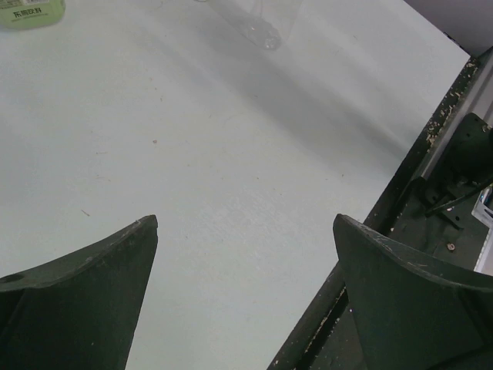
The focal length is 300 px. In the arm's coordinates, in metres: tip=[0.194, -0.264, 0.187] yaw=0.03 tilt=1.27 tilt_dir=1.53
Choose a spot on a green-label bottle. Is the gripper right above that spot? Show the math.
Green-label bottle: pixel (19, 15)
Going straight down, the gripper lands at: (207, 267)
Gap right in the image ≈ -0.223 m
Gap up in the image ≈ 0.264 m
Image right, in the arm's axes = (cos(yaw), sin(yaw)) = (cos(0.03), sin(0.03)) = (1.000, 0.030)
Image up, in the arm's axes = (-sin(yaw), cos(yaw)) = (-0.030, 1.000)
Move = gap right · image right + gap up · image up = -0.223 · (1.000, 0.030) + 0.264 · (-0.030, 1.000) = (-0.231, 0.257) m
Goal = tip + move = (0.194, -0.264) + (-0.231, 0.257) = (-0.037, -0.007) m
Length of the move = √((-0.231)² + 0.257²) = 0.346 m
Lined up (within 0.02 m)? 0.346 ≥ 0.02, so no
